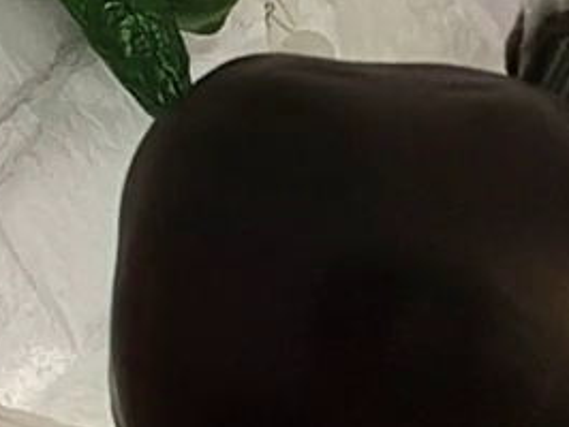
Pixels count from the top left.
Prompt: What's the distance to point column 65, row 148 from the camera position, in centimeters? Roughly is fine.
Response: 30 cm.

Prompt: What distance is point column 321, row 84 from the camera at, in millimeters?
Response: 78 mm.

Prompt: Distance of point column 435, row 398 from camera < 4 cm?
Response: Nope.

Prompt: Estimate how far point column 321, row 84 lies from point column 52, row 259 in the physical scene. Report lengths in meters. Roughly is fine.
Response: 0.24 m.

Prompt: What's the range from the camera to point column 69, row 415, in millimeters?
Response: 304 mm.

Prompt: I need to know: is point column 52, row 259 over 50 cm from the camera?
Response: Nope.

